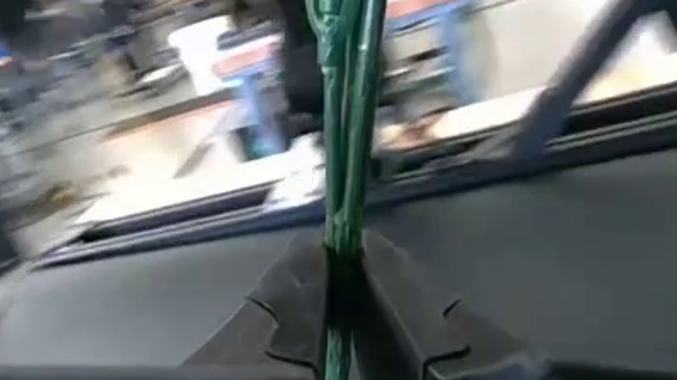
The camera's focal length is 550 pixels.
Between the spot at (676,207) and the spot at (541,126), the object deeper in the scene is the spot at (541,126).
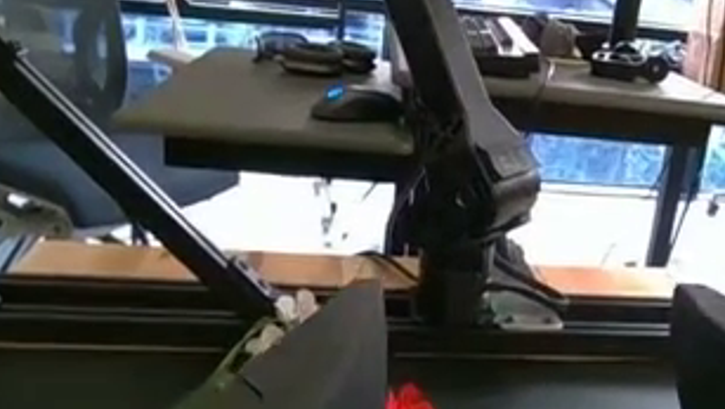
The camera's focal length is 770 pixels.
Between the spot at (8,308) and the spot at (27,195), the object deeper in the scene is the spot at (27,195).
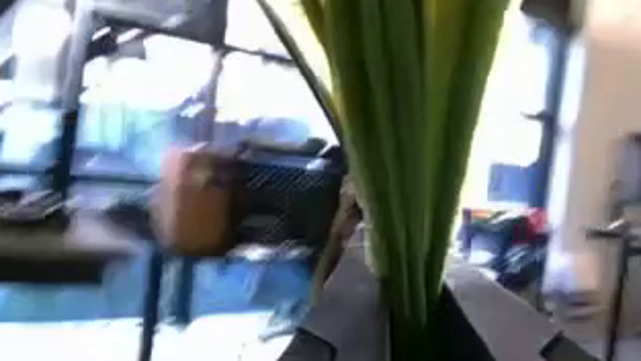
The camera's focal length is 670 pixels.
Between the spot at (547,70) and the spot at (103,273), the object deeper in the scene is the spot at (547,70).
